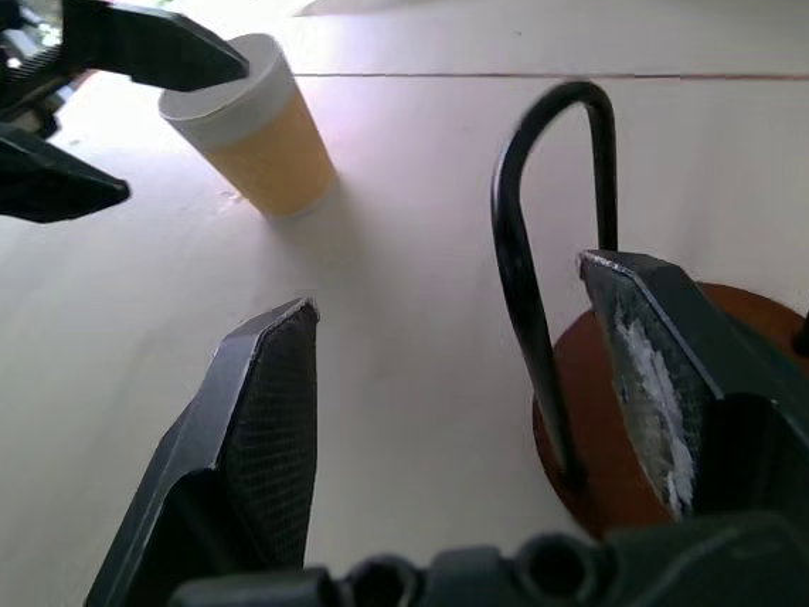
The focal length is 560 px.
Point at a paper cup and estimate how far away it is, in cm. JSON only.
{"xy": [252, 125], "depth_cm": 27.9}
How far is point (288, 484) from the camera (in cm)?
7.6
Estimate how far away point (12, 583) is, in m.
0.230
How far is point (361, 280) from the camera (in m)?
0.279
